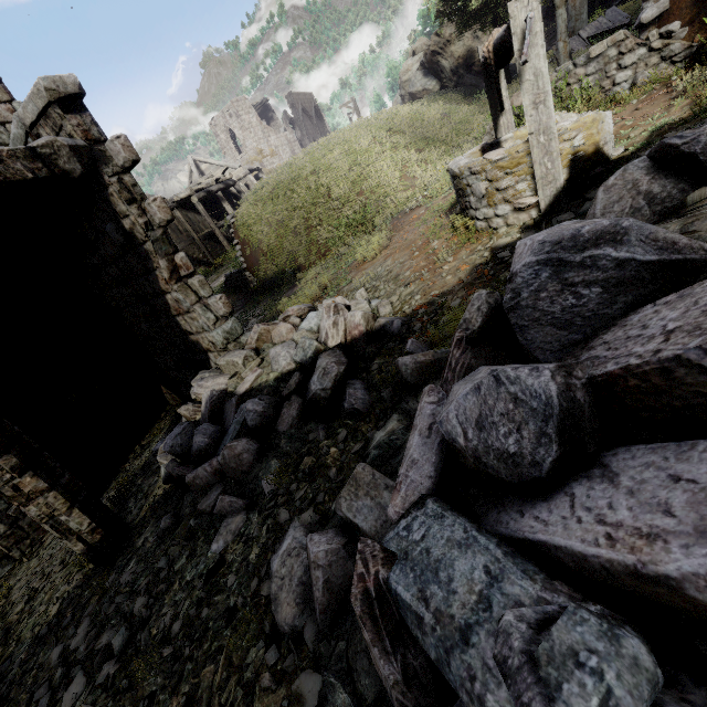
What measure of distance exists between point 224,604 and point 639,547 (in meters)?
3.04

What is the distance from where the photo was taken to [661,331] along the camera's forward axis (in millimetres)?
1337

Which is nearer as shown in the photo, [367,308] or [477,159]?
[477,159]

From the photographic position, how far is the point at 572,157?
412 cm

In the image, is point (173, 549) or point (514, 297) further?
point (173, 549)

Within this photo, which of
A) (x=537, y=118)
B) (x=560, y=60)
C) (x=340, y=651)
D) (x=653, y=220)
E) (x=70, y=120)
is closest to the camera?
(x=340, y=651)

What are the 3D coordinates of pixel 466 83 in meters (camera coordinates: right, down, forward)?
(7.44, -17.74, 23.22)

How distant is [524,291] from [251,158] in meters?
43.8

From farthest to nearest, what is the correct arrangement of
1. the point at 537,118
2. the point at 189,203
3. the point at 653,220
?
the point at 189,203, the point at 537,118, the point at 653,220

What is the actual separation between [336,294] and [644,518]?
648cm

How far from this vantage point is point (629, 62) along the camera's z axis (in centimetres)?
547

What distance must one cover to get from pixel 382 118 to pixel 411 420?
14311 millimetres

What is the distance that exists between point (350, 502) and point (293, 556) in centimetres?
67

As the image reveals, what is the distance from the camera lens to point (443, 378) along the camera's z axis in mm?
2449

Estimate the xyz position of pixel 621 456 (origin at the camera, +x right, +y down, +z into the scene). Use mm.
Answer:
(1049, 405, 1385)

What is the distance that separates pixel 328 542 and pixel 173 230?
27.7m

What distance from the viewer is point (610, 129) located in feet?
13.8

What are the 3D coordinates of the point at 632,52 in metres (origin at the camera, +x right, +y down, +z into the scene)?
(4.26, -4.59, 5.39)

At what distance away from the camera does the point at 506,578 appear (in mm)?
1309

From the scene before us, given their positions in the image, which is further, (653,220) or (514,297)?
(653,220)

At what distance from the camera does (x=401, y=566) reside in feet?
5.28

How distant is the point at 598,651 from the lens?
3.30 ft

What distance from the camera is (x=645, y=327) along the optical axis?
145 cm
